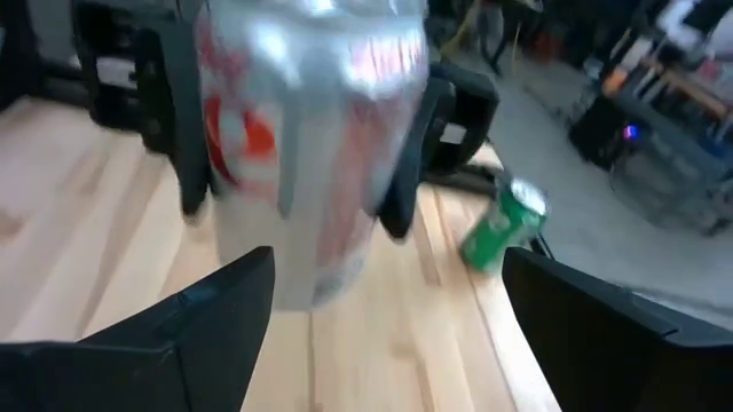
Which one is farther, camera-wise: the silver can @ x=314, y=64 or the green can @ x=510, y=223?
I'd go with the green can.
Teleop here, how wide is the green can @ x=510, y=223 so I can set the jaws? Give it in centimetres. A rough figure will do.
Close to 6 cm.
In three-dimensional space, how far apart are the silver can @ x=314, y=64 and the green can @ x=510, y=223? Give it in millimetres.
Roughly 413 mm in a straight line.
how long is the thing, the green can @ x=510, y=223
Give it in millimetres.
Best guess, 127 mm.
